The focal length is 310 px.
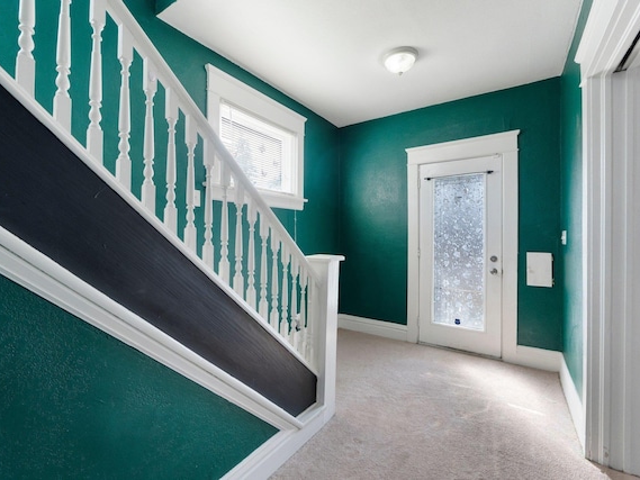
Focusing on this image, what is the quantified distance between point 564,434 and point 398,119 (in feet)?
10.1

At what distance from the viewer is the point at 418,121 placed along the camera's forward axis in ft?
11.1

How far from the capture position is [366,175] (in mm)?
3756

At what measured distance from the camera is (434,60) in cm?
248

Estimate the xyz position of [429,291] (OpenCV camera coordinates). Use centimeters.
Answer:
(116, 55, 330)

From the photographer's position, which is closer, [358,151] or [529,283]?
[529,283]

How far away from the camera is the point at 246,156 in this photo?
2697 mm

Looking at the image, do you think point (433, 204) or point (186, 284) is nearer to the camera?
point (186, 284)

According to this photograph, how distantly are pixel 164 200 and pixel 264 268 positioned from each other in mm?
959

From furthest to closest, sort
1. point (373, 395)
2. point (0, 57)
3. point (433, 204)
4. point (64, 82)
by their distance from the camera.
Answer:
1. point (433, 204)
2. point (373, 395)
3. point (0, 57)
4. point (64, 82)

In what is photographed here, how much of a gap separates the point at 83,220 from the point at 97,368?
45 cm

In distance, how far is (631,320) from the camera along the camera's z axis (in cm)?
147

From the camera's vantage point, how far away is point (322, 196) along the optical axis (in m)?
3.64

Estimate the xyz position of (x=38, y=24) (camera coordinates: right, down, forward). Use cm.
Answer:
(-138, -106, 146)

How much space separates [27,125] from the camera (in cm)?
79

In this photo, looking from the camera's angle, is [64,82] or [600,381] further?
[600,381]

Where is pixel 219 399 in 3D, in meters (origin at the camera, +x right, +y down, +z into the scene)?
(-0.42, 0.66, 1.26)

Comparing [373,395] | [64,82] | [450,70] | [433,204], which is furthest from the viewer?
[433,204]

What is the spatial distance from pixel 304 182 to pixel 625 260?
8.39 ft

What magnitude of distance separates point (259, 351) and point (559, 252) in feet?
8.80

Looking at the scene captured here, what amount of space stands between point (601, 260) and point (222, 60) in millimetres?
2799

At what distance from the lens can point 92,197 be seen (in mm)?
909

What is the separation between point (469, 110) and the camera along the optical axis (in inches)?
123
